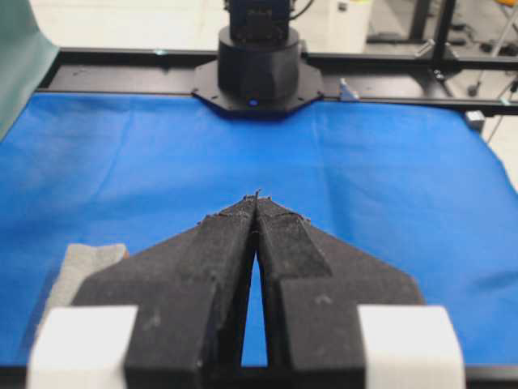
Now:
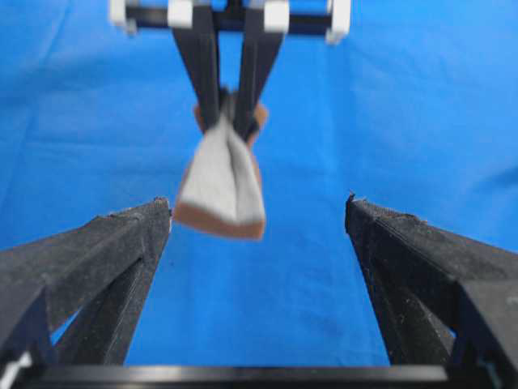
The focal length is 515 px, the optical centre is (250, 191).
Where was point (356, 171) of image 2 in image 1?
hidden
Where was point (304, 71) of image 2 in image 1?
[310, 203]
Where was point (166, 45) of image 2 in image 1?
[195, 185]
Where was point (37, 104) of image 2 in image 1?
[87, 229]
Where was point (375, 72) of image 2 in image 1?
[370, 203]
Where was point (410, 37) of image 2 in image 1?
[398, 178]
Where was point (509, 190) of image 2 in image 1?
[493, 292]
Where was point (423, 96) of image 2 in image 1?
[412, 221]
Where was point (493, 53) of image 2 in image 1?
[469, 188]
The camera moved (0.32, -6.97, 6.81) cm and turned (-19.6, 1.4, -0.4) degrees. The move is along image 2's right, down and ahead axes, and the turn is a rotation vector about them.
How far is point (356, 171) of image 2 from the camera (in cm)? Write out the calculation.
Match in image 1: hidden, so can't triangulate
Depth by eye ≈ 42.7 cm
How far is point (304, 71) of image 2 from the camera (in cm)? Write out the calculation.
Match in image 1: (310, 203)
Lens distortion: small
With the camera's turn undone = (310, 203) rotated by (19.6, -1.4, 0.4) degrees = (301, 22)
Shift in y = 22 - 71 = -49 px
Pixels from centre = 22 - 191 = -169 px
Depth = (focal length * move down - pixels from centre * move ahead) / shift = (515 * (-6.97) - (-169) * 6.81) / (-49) = (-3589.55 - (-1150.89)) / (-49) = -2438.66 / (-49) = 49.8 cm
